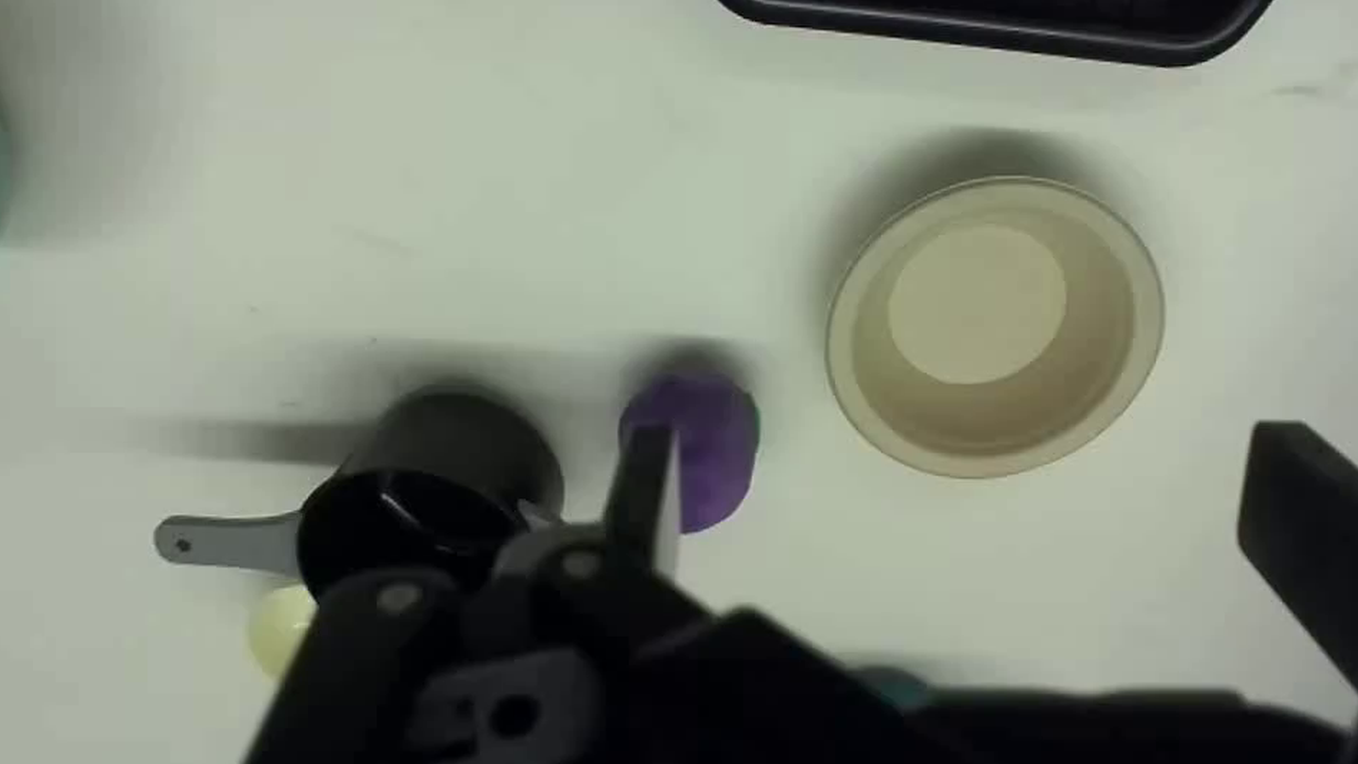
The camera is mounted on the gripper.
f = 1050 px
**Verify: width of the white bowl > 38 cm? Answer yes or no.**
No

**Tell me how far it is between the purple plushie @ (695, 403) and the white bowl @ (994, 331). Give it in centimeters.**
Approximately 15.6 cm

